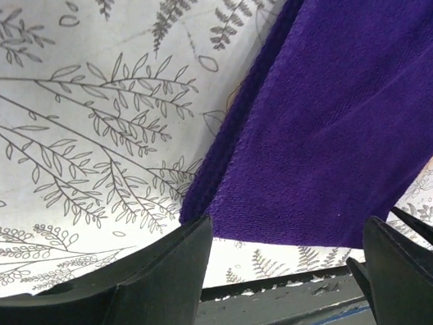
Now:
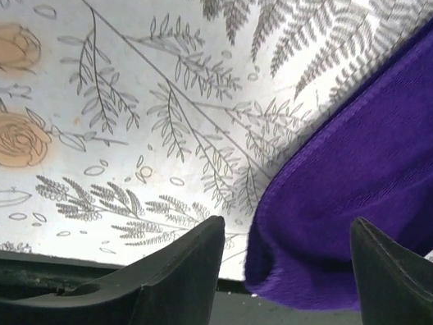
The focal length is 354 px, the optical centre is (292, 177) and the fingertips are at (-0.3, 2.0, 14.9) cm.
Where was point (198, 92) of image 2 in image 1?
out of view
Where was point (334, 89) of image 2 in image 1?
[216, 30]
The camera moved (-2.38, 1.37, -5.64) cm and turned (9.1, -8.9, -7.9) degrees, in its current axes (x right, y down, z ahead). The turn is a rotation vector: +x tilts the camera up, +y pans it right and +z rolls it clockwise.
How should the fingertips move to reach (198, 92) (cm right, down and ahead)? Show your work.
In image 1: out of view, so can't triangulate
Depth by eye ≈ 17.0 cm
Right of the camera = (x - centre x) · depth / focal length = (198 - 292) · 17.0 / 354 = -4.5 cm
Down from the camera = (y - centre y) · depth / focal length = (92 - 177) · 17.0 / 354 = -4.1 cm
Offset = (right, down, depth) - fingertips = (-4.5, -4.1, 17.0) - (-0.3, 2.0, 14.9) = (-4.2, -6.1, 2.1) cm
If I closed now, would that point be between the fingertips? no
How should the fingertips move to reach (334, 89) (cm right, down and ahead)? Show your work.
In image 1: (216, 30)
Lens distortion: small
Corrected for the turn = (216, 30) rotated by (-9.1, 8.9, 7.9) degrees = (290, 89)
Parallax in x = 290 - 334 = -44 px
Pixels from centre = 290 - 292 = -2 px
Depth = (focal length · move right - pixels from centre · move ahead) / parallax = (354 · (-2.38) - (-2) · (-5.64)) / (-44) = (-842.52 - 11.28) / (-44) = -853.8 / (-44) = 19.4 cm
Right of the camera = (x - centre x) · depth / focal length = (334 - 292) · 19.4 / 354 = 2.3 cm
Down from the camera = (y - centre y) · depth / focal length = (89 - 177) · 19.4 / 354 = -4.8 cm
Offset = (right, down, depth) - fingertips = (2.3, -4.8, 19.4) - (-0.3, 2.0, 14.9) = (2.6, -6.8, 4.5) cm
If I closed now, would that point be between the fingertips? no
